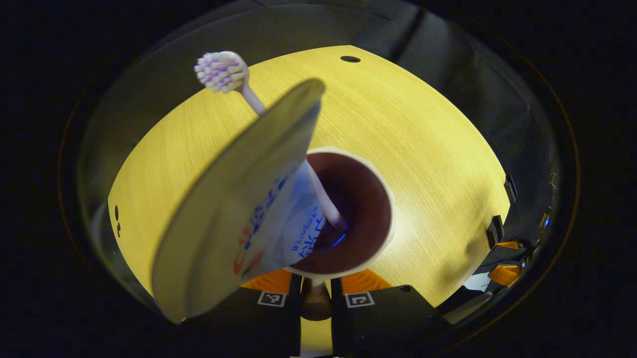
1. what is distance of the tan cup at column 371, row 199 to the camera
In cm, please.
10.6 cm
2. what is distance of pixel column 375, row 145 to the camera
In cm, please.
20.8 cm
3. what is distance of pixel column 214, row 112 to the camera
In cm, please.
22.2 cm
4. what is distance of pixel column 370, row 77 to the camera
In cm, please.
25.3 cm
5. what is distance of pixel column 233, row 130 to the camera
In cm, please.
21.1 cm
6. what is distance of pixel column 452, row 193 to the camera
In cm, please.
19.4 cm
